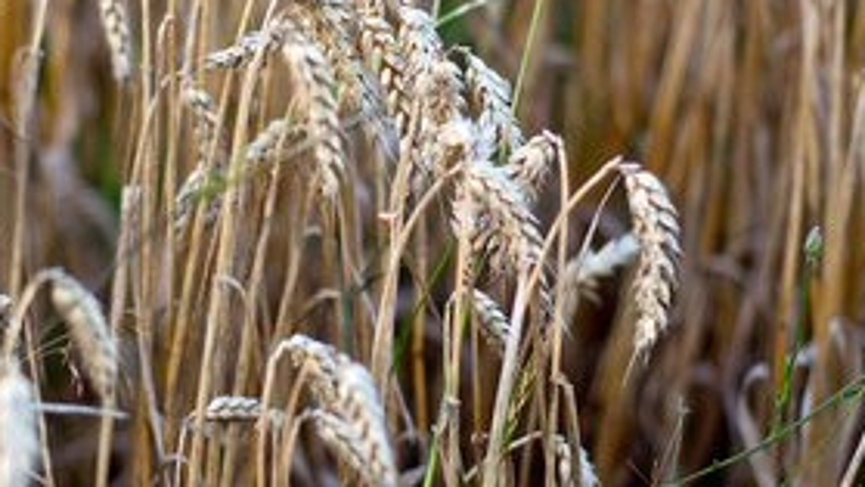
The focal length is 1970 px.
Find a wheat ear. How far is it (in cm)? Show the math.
Pixel: (652, 255)
Endpoints: (646, 355), (649, 172)
Apparent size = √((649 - 646)² + (355 - 172)²) = 183 px
Real size ≈ 7.8 cm
Distance from the camera = focal length · real size / apparent size = 1970 · 7.8 / 183 = 84.0 cm
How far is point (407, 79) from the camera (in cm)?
87.7
